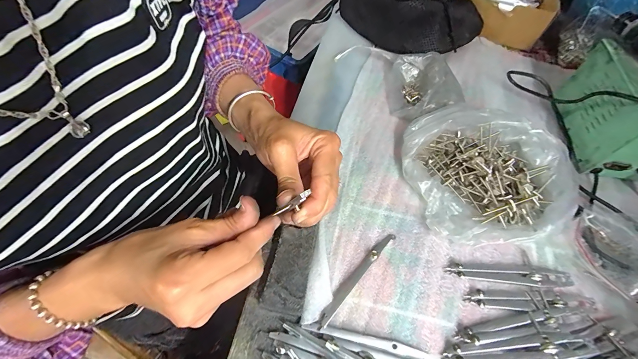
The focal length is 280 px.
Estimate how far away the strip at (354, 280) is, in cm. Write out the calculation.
Endpoints: (391, 234), (319, 326)
Real size ~ 12.1 cm
Size in the image = sqrt((391 - 319)**2 + (326 - 234)**2) = 117 px
Distance from the camera = focal length * real size / size in the image = 280 * 12.1 / 117 = 29.0 cm
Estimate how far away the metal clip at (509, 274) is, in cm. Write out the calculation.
Endpoints: (445, 267), (573, 281)
Real size ~ 13.5 cm
Size in the image = sqrt((573 - 445)**2 + (281 - 267)**2) = 129 px
Distance from the camera = focal length * real size / size in the image = 280 * 13.5 / 129 = 29.3 cm
